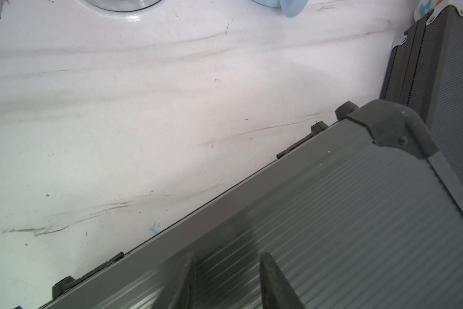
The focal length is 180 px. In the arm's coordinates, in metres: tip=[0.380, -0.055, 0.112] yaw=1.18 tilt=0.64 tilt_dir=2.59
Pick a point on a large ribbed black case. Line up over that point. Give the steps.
Large ribbed black case: pixel (426, 80)
Going straight down, the gripper lands at: (206, 224)
Gap right in the picture ≈ 0.222 m
Gap up in the picture ≈ 0.139 m
Picture right, in the arm's axes = (cos(yaw), sin(yaw)) = (cos(1.18), sin(1.18)) = (0.381, 0.925)
Picture up, in the arm's axes = (-sin(yaw), cos(yaw)) = (-0.925, 0.381)
Move = gap right × picture right + gap up × picture up = 0.222 × (0.381, 0.925) + 0.139 × (-0.925, 0.381) = (-0.044, 0.258) m
Goal = tip + move = (0.380, -0.055) + (-0.044, 0.258) = (0.336, 0.203) m
Length of the move = √((-0.044)² + 0.258²) = 0.262 m
Lined up before the move (within 0.02 m)? 0.262 ≥ 0.02, so no
